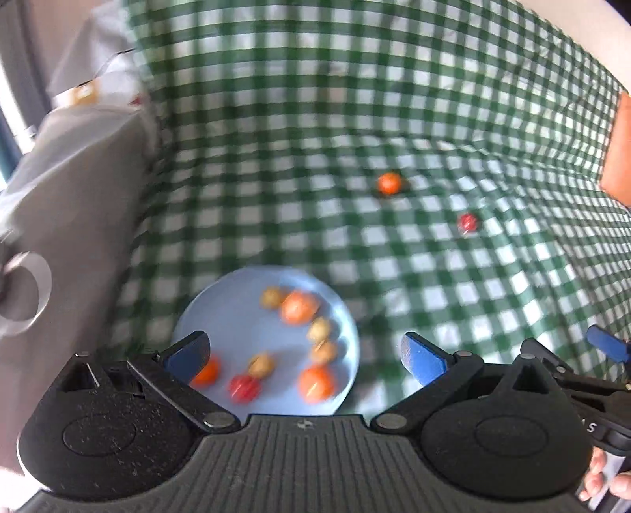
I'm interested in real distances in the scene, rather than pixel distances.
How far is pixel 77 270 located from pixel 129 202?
0.152 meters

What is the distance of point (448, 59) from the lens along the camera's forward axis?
0.451m

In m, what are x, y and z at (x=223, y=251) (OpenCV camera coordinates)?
(-0.112, -0.016, 0.380)

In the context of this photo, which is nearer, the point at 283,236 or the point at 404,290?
the point at 404,290

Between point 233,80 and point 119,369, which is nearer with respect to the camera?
point 119,369

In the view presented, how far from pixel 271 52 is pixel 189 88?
166 mm

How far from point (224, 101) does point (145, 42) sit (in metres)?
0.201

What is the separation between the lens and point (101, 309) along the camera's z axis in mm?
272

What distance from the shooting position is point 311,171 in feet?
1.574

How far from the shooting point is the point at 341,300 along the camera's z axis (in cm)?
32.9

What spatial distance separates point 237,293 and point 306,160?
283 mm

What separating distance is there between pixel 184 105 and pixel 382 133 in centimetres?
39.8

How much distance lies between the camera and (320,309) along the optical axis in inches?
12.95

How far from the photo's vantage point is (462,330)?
33.9 cm

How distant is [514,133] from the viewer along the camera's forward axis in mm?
553

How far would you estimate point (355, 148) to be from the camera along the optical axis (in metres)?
0.522

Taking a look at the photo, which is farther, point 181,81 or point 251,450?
point 181,81

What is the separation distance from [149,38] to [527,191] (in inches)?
33.20

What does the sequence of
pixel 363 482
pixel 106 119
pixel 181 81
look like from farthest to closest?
pixel 181 81
pixel 106 119
pixel 363 482

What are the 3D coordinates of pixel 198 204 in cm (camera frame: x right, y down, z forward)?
(-16.7, -9.1, 42.4)

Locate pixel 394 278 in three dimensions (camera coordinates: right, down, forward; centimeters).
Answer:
(11.6, 2.0, 37.9)

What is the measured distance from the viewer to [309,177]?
1.548ft

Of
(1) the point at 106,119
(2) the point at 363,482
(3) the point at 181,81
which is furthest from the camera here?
(3) the point at 181,81
